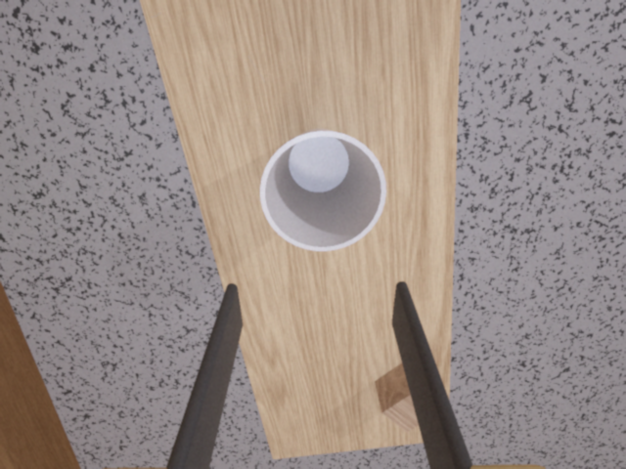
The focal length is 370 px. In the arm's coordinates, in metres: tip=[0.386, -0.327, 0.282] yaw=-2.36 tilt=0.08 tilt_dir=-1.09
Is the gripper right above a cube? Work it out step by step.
Cube: at (396, 399)
Going straight down, the gripper lands at: (309, 168)
Gap right in the picture: about 0.083 m
Gap up in the picture: about -0.232 m
Picture right, in the arm's axes = (cos(yaw), sin(yaw)) = (cos(-2.36), sin(-2.36)) = (-0.710, -0.704)
Picture up, in the arm's axes = (-sin(yaw), cos(yaw)) = (0.704, -0.710)
Move = gap right * picture right + gap up * picture up = 0.083 * (-0.710, -0.704) + (-0.232) * (0.704, -0.710) = (-0.222, 0.106) m
Goal = tip + move = (0.386, -0.327) + (-0.222, 0.106) = (0.164, -0.221) m
Length of the move = sqrt((-0.222)^2 + 0.106^2) = 0.246 m
Lined up (within 0.02 m)? 0.246 >= 0.02, so no
